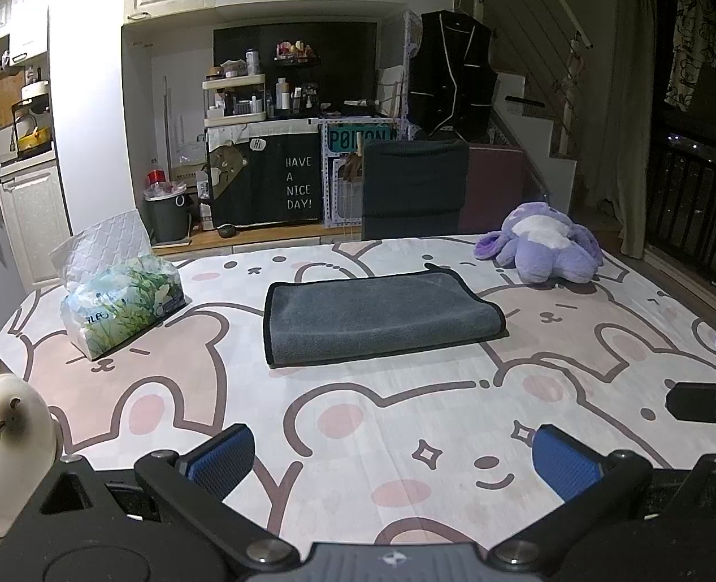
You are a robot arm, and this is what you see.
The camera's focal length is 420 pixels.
depth reading for the towel at (x=381, y=316): 0.55 m
nearest pick (the tissue pack at (x=121, y=305), the surface at (x=316, y=72)): the tissue pack at (x=121, y=305)
depth reading for the table at (x=395, y=426): 0.40 m
camera depth of the purple plush toy at (x=547, y=248): 0.64 m
camera-nearest of the surface at (x=102, y=178) and the surface at (x=621, y=156): the surface at (x=102, y=178)
